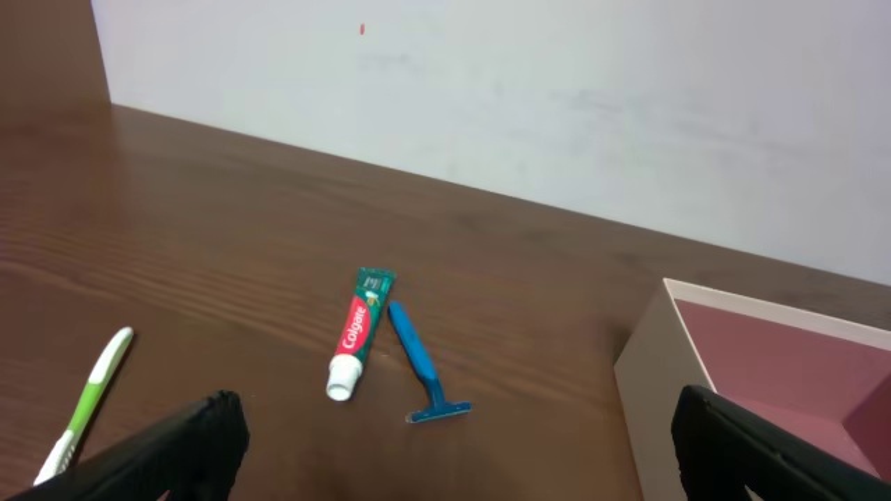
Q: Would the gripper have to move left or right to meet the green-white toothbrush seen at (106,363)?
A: I'm going with left.
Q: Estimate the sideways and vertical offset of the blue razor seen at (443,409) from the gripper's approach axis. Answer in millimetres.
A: It's 4 mm left and 148 mm down.
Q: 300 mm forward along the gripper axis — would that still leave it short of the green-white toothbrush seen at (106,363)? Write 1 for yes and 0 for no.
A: 0
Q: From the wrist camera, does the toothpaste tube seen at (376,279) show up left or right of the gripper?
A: Pretty sure it's left.
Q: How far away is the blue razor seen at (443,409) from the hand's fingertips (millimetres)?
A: 209 mm.
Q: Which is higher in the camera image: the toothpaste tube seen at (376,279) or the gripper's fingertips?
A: The toothpaste tube seen at (376,279) is higher in the camera image.
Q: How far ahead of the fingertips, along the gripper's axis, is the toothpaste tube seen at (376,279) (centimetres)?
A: It's 27 cm.
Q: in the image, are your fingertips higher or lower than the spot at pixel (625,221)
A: The fingertips are lower in the image.
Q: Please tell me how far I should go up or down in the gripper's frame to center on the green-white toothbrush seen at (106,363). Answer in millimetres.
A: Move 108 mm down.
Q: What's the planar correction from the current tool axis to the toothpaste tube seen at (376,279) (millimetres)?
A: Shift 63 mm left and 120 mm down.
